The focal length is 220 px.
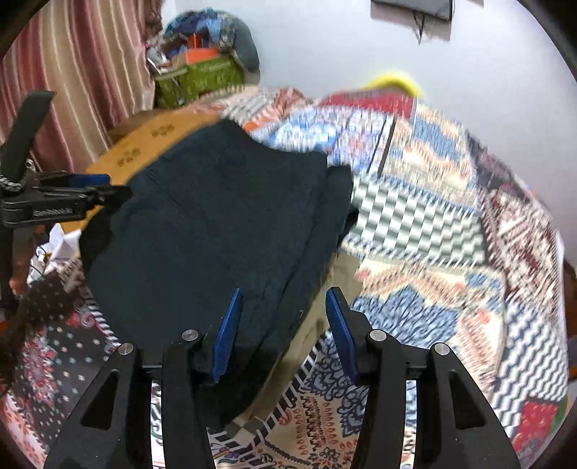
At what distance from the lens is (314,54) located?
3.190ft

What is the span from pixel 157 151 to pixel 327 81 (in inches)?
44.21

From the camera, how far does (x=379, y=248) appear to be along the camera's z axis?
9.00 inches

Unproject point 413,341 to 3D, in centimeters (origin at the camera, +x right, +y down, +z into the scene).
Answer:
(10.3, 8.0, 14.0)

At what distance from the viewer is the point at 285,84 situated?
48.21 inches

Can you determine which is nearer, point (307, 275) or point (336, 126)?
point (307, 275)

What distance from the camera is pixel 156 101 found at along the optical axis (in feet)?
3.86

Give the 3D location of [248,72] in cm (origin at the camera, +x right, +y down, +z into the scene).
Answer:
(-23.4, -117.8, 124.0)

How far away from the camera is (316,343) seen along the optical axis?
0.16 meters

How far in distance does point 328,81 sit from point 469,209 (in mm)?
1257

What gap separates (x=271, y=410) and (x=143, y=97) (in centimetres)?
172.2

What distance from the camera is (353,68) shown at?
939 mm

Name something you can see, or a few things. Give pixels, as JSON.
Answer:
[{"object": "pants", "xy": [216, 231]}, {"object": "striped curtain", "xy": [72, 72]}]

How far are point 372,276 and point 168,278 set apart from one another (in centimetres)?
19.2

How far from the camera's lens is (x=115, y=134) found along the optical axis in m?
0.81

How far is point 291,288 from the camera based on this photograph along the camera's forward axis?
0.17 metres

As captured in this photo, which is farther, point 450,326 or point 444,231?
point 444,231

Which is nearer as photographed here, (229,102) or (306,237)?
(306,237)
